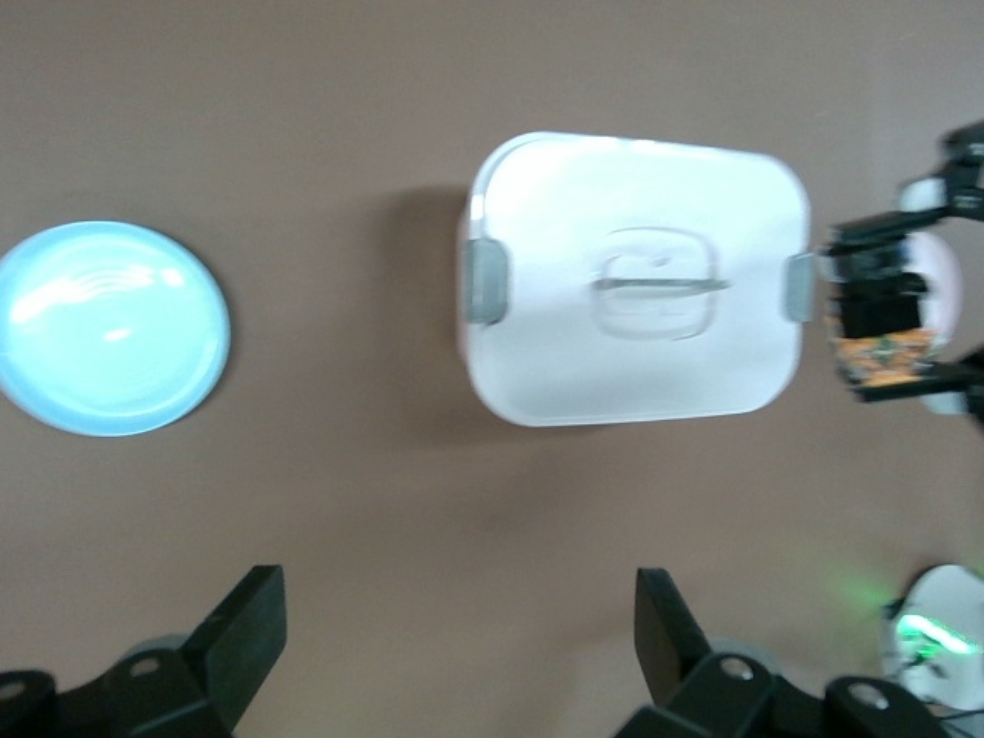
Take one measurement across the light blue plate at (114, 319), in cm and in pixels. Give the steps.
Physical size ≈ 18.4 cm
Edge pixels: (115, 223), (115, 435)
Apparent size = 435 − 223 = 212 px
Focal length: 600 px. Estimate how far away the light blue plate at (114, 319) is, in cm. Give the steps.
Depth = focal length × physical size / apparent size = 600 × 18.4 / 212 = 52.1 cm
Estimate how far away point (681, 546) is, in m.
0.75
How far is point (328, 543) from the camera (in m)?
0.61
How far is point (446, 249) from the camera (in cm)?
60.6
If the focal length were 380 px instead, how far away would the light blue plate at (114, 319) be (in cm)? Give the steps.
Depth = focal length × physical size / apparent size = 380 × 18.4 / 212 = 33.0 cm
